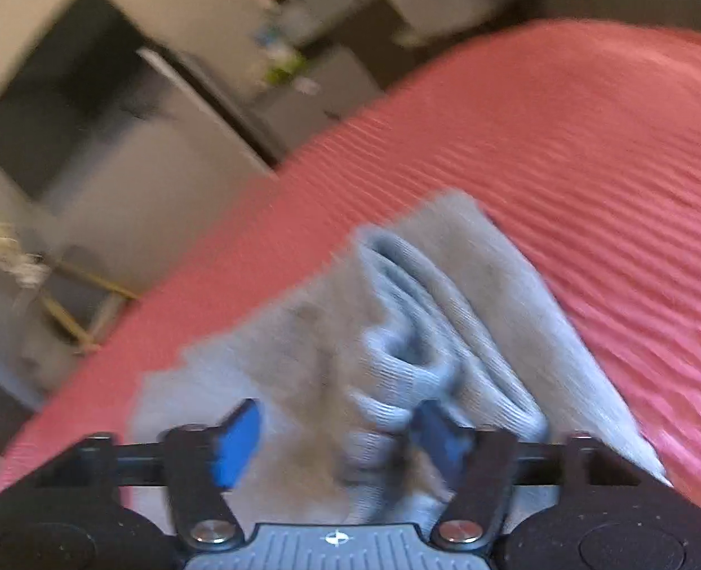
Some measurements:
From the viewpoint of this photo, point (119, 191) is 1.80 m away.
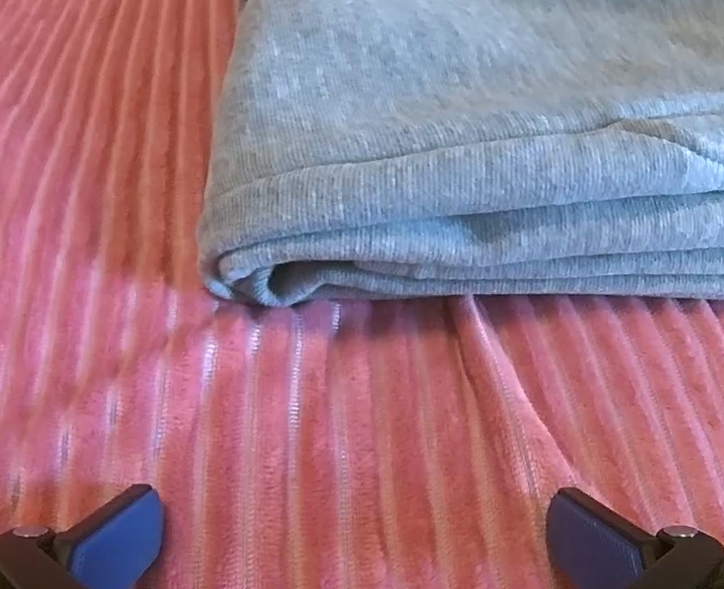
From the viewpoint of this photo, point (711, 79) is 0.20 m away.
